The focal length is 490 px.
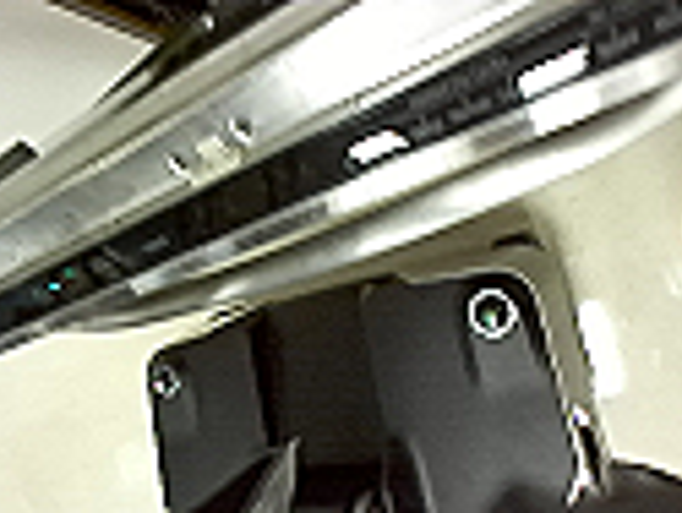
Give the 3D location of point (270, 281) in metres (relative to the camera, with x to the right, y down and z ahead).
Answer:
(-0.051, 0.018, 0.367)

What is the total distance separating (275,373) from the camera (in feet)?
2.534

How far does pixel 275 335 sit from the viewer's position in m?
0.785

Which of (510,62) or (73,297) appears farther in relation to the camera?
(73,297)

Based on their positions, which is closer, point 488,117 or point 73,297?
point 488,117

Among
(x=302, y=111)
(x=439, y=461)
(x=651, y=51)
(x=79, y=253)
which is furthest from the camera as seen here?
(x=439, y=461)

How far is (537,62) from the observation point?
0.665 feet

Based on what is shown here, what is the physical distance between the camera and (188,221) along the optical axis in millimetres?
296

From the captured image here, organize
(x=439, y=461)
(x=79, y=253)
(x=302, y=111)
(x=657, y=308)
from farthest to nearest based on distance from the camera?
(x=657, y=308)
(x=439, y=461)
(x=79, y=253)
(x=302, y=111)

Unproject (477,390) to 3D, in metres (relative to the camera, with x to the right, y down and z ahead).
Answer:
(0.164, 0.161, 0.580)

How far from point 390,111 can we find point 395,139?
13 millimetres

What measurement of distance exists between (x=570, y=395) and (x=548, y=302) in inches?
4.40

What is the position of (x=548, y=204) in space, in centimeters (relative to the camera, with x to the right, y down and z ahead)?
(34.2, -8.6, 78.7)

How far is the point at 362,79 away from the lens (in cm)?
23.0

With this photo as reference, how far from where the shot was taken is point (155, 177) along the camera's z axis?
297 mm

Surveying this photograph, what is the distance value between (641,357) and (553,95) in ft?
2.275

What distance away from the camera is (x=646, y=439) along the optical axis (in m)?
0.746

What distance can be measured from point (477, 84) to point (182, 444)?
2.539 ft

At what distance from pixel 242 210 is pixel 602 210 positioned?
0.666 m

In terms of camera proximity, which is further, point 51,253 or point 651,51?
point 51,253

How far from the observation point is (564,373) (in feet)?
1.836

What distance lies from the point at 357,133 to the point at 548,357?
1.377ft

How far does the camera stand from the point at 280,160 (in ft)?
0.844
